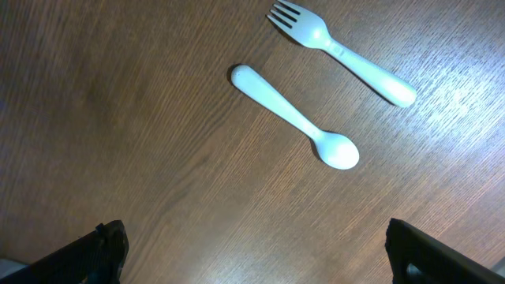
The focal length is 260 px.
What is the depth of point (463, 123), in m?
0.257
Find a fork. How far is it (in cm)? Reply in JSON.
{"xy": [304, 26], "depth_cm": 21.7}
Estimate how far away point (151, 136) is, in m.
0.264
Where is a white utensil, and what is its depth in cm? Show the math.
Position in the image: (337, 150)
Opposite edges: (232, 74), (355, 164)
Size in pixels = √((355 − 232)² + (164 − 74)²) = 152 px
Real size ≈ 15.5 cm
Distance from the camera = focal length × real size / size in pixels = 260 × 15.5 / 152 = 26.5 cm
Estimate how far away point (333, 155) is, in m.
0.260
